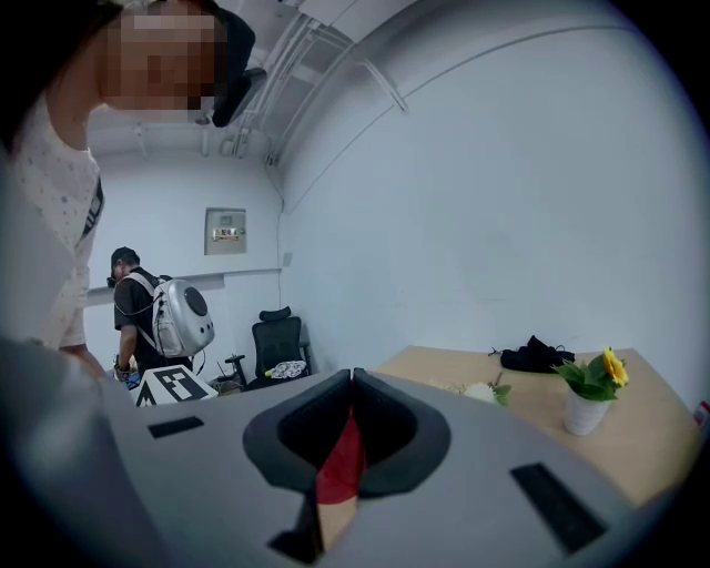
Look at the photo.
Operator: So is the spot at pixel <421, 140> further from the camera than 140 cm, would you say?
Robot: No
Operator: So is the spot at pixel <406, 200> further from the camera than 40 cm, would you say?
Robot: Yes
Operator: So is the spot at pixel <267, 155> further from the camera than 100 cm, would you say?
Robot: Yes
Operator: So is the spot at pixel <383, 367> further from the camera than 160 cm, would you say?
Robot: No
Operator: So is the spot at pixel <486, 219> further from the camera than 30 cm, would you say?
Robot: Yes
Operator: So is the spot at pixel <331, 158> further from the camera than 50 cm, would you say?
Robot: Yes
